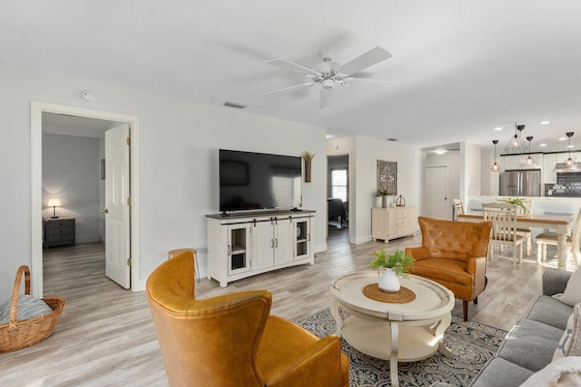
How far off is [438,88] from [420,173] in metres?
5.58

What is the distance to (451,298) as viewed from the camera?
2032 mm

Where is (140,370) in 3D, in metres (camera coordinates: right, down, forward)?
(-1.06, 1.25, 2.08)

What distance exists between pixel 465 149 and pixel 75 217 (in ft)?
30.9

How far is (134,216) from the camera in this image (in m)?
3.59

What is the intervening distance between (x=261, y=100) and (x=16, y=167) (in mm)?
2672

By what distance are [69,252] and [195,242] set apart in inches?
131

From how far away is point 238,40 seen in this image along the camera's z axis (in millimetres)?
2361

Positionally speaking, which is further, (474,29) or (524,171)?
(524,171)

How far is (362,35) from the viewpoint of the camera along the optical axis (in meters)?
2.21

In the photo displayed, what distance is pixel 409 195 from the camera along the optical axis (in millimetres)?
8068

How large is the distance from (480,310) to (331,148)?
16.2 ft

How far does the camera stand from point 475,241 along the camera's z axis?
116 inches

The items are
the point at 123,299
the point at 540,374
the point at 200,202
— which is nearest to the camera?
the point at 540,374

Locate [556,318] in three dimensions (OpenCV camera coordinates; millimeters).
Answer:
(1721, 804, 1771)

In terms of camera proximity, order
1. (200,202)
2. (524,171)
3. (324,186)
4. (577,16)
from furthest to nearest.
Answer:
(524,171), (324,186), (200,202), (577,16)

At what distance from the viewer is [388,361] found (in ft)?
6.80

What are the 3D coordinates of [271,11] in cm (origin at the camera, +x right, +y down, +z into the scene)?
(-13, -123, 197)

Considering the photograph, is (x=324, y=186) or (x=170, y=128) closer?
(x=170, y=128)

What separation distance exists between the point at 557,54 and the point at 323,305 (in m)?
3.21

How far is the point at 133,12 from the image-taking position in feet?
6.69

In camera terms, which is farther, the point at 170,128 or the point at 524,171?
the point at 524,171

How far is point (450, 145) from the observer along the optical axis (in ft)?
25.4
